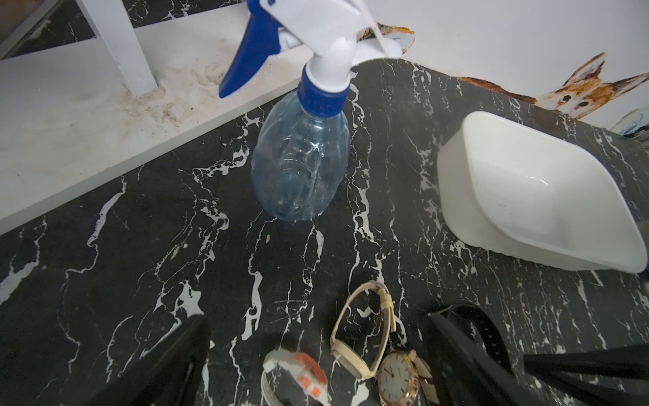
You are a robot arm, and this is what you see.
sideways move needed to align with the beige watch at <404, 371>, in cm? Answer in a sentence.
Relative to the jaws, the side-to-side position of the beige watch at <404, 371> is 7.0cm to the right.
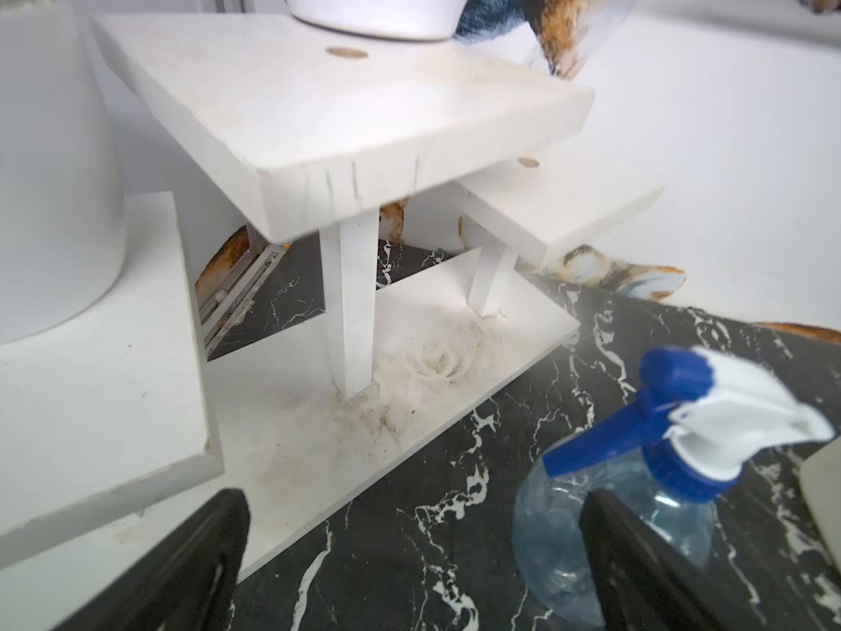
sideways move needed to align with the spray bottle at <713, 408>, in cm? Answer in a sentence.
Relative to the jaws, the side-to-side position of the spray bottle at <713, 408> is 9.4cm to the right.
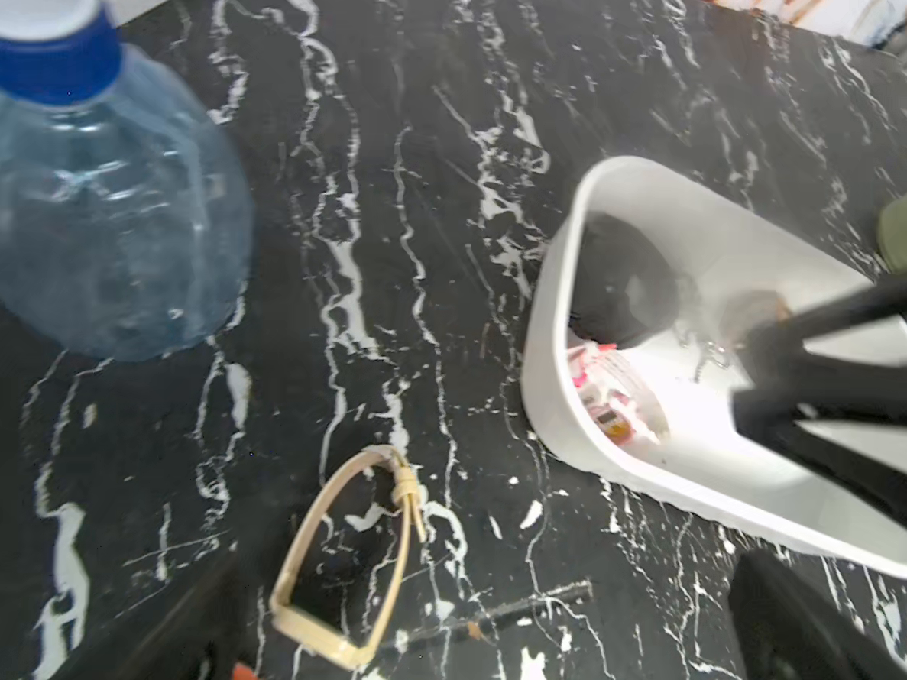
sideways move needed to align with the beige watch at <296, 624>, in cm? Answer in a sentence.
Relative to the jaws, the side-to-side position of the beige watch at <296, 624> is 6.7cm to the left.
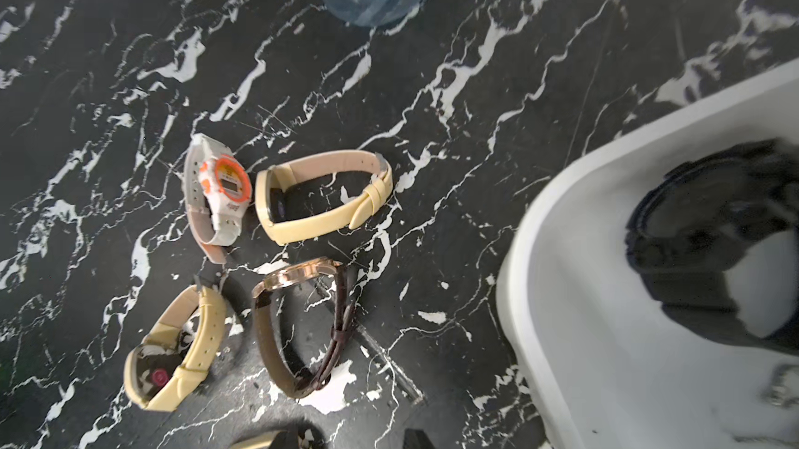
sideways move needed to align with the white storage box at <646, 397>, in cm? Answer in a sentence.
Relative to the jaws, the side-to-side position of the white storage box at <646, 397> is 14.3cm to the right.
